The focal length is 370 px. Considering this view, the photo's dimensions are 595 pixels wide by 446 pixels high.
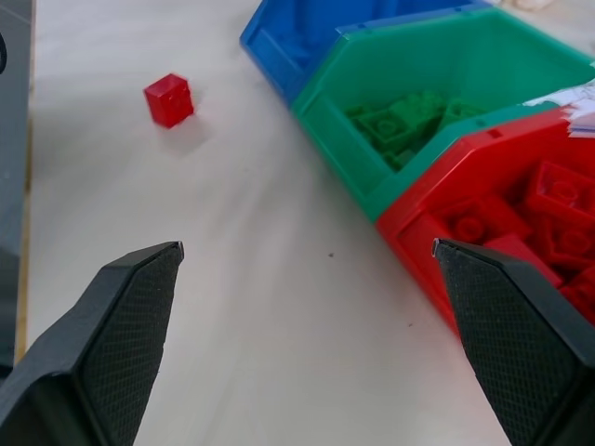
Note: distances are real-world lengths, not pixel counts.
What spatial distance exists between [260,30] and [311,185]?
0.17 metres

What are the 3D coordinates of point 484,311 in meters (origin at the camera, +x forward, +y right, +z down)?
(0.078, 0.041, 0.019)

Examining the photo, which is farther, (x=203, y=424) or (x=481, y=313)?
(x=203, y=424)

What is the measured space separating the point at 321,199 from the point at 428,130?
10.1cm

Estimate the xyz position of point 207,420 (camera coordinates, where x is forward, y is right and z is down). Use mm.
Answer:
(176, -41, 96)

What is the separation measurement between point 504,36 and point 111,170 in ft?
1.03

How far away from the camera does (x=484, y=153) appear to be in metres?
0.18

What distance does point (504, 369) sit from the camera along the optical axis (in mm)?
71

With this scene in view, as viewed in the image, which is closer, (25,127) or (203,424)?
(203,424)

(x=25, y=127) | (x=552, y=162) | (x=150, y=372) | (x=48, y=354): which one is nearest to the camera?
(x=48, y=354)

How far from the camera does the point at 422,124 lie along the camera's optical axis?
0.28 m

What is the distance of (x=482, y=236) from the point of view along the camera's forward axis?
20.5 cm

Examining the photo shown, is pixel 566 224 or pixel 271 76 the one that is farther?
pixel 271 76

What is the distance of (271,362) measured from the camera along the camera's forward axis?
194 mm

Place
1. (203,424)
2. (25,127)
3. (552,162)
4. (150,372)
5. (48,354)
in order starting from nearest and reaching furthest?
(48,354) → (150,372) → (203,424) → (552,162) → (25,127)

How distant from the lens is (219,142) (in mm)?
300

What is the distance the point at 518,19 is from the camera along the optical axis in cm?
27.4

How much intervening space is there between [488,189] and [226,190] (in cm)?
17.1

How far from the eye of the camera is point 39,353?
5.6 cm

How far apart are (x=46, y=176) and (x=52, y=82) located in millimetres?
137

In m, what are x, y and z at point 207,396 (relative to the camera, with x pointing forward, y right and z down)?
(0.183, -0.042, 0.087)

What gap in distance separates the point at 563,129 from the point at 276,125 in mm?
205

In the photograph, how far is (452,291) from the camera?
3.71 inches
